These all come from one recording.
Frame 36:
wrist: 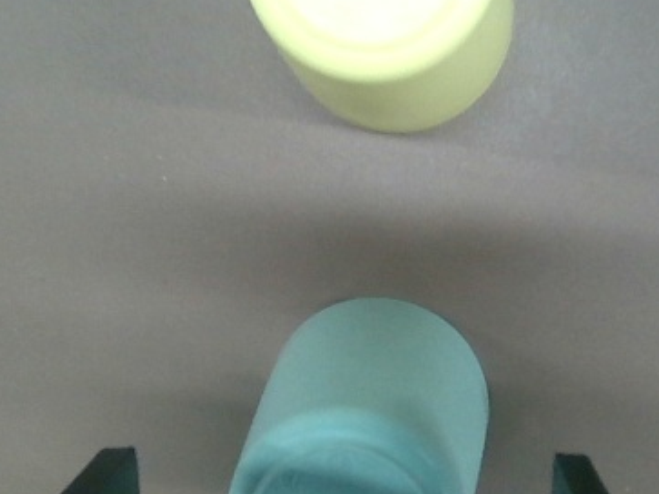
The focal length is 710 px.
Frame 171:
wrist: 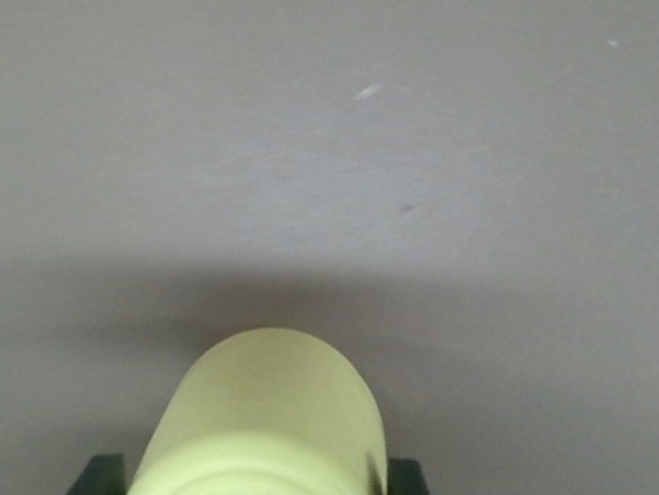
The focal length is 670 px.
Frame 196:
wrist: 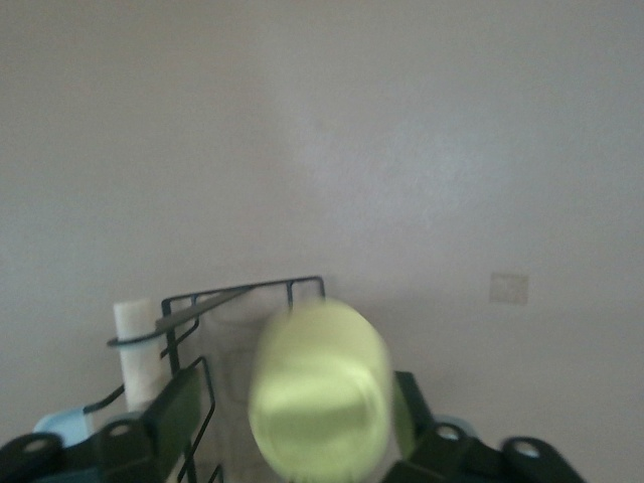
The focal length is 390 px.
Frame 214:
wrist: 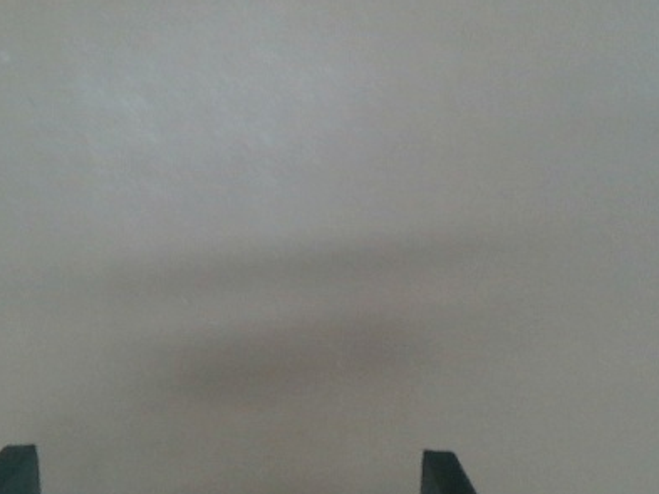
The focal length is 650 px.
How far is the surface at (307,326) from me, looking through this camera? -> 59.4 cm.
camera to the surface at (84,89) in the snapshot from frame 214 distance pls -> 54.1 cm.
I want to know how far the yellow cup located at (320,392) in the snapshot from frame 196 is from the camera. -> 13.7 cm.
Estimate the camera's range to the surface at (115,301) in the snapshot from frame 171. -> 23.7 cm.
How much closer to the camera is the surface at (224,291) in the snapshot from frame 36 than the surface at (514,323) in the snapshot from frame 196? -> 6.1 cm.
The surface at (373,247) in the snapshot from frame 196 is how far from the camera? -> 31.5 cm.
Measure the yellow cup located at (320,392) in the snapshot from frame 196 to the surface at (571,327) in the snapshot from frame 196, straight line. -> 26.1 cm.
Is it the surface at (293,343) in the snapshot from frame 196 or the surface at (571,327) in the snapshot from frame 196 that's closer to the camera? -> The surface at (293,343) in the snapshot from frame 196.
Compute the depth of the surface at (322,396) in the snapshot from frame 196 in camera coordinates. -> 13.7 cm.
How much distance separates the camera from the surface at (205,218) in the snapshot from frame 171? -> 23.8 cm.
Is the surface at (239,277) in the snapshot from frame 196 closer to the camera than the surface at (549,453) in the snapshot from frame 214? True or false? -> True.
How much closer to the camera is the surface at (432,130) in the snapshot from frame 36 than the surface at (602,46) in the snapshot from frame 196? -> 7.9 cm.
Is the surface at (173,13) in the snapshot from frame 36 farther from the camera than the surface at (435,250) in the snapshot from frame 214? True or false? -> False.
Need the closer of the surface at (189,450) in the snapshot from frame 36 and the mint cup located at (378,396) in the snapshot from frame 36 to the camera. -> The mint cup located at (378,396) in the snapshot from frame 36.
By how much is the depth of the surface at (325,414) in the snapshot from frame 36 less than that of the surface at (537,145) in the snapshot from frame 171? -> 7.8 cm.
